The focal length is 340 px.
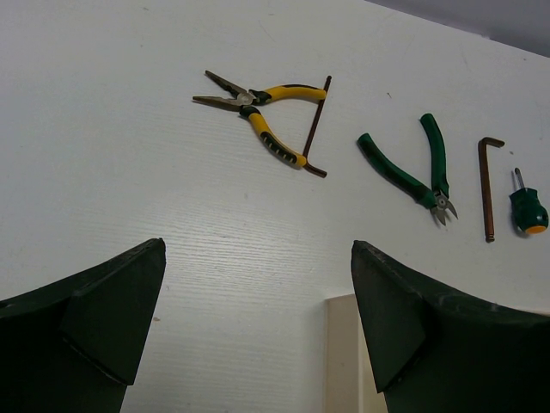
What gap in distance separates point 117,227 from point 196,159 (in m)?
0.109

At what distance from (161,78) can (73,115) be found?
0.105m

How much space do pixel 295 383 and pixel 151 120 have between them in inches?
12.34

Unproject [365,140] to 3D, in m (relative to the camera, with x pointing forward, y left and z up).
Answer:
(0.420, -0.121, 0.086)

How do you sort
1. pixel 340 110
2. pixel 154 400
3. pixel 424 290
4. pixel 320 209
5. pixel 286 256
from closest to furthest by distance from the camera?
pixel 424 290
pixel 154 400
pixel 286 256
pixel 320 209
pixel 340 110

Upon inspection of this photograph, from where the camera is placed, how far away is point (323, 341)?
34.3 centimetres

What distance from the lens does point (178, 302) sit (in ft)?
1.056

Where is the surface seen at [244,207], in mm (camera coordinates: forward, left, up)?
(368, 26, 2)

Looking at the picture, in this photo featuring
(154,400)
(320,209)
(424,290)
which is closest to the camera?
(424,290)

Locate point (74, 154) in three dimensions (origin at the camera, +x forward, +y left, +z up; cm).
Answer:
(34.2, 19.9, 5.7)

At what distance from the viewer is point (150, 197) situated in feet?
1.138

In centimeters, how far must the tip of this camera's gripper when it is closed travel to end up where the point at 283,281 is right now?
21.2

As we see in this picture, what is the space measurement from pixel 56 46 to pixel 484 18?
2.097 feet

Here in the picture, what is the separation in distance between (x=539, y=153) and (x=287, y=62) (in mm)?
407

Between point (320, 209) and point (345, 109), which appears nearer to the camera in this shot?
point (320, 209)

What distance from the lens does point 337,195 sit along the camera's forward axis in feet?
1.312

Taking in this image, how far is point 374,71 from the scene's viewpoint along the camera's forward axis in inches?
18.83

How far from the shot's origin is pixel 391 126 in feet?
1.489

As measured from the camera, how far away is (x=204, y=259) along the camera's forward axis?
13.41 inches

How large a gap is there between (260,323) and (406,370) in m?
0.259

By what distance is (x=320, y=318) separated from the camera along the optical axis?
349 mm

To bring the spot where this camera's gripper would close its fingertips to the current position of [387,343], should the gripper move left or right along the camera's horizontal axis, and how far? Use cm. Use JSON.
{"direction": "right", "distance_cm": 4.2}

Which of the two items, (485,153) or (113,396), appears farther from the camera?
(485,153)

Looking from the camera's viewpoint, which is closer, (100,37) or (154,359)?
(154,359)

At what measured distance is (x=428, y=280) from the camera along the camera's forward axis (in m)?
0.096

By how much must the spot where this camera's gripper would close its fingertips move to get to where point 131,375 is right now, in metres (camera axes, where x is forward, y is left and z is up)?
(-0.033, 0.042, -0.041)

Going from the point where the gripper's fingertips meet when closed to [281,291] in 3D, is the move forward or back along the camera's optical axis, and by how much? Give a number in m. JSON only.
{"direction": "forward", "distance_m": 0.199}
